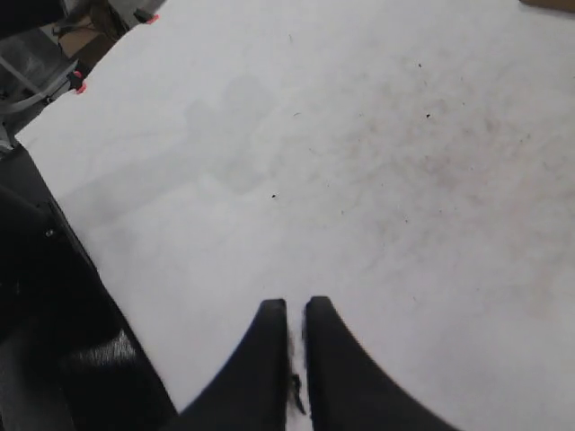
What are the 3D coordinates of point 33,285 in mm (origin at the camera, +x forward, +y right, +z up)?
(397, -231, -79)

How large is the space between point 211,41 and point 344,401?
22.04 inches

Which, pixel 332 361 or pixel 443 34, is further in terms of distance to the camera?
pixel 443 34

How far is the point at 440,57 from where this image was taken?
365mm

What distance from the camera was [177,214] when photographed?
412mm

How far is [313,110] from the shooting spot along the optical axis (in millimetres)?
404

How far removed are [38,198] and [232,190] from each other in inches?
10.32

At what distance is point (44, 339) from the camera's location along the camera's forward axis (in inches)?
14.05

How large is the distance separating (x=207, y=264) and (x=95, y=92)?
42.2 centimetres

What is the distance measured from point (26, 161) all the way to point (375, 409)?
63.7 centimetres

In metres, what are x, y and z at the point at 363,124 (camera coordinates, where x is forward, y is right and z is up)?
(0.364, 0.059, 0.060)

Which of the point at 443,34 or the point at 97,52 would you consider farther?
the point at 97,52

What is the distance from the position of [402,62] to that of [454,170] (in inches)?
5.08

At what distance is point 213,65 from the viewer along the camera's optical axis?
534 mm

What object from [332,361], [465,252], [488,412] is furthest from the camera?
[465,252]

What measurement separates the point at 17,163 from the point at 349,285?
511mm

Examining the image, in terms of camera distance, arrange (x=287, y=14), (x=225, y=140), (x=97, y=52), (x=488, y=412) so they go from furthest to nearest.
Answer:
(x=97, y=52)
(x=287, y=14)
(x=225, y=140)
(x=488, y=412)

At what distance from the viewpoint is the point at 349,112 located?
380mm

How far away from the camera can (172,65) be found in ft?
1.917

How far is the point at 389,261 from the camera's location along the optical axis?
28.7cm

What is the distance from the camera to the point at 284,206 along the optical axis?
356 millimetres

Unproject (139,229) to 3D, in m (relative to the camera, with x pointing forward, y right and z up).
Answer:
(0.428, -0.147, -0.032)

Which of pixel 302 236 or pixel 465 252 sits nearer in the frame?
pixel 465 252
